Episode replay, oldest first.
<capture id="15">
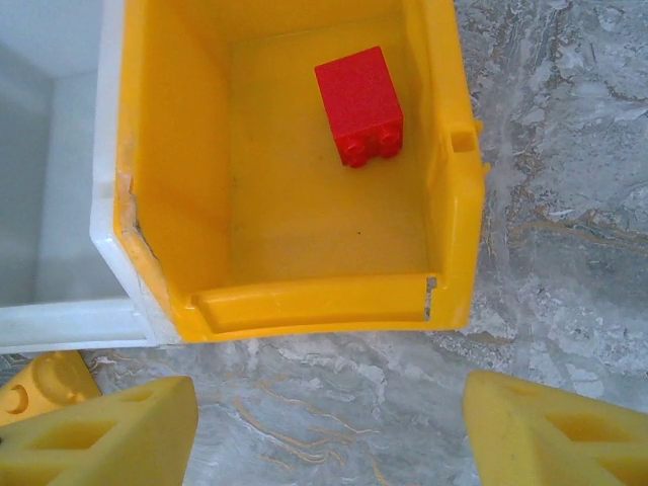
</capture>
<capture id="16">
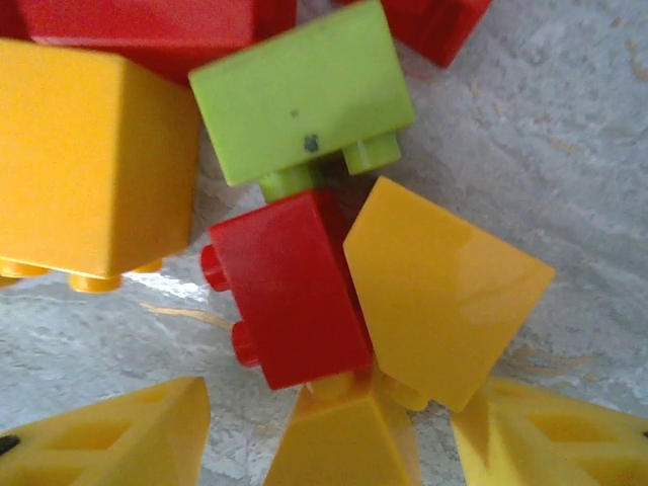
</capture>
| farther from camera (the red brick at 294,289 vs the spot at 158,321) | The spot at 158,321 |
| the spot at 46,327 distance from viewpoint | 10.9 cm |
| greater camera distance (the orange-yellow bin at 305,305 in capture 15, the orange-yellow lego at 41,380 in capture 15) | The orange-yellow lego |
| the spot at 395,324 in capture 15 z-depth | 15.6 cm |
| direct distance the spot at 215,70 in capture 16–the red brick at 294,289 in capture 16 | 3.7 cm |
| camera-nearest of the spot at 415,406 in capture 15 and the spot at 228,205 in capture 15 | The spot at 415,406 in capture 15 |
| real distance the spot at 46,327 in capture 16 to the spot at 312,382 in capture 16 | 8.3 cm |
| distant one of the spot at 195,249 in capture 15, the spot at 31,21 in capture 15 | The spot at 31,21 in capture 15 |
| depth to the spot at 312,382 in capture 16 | 7.4 cm |
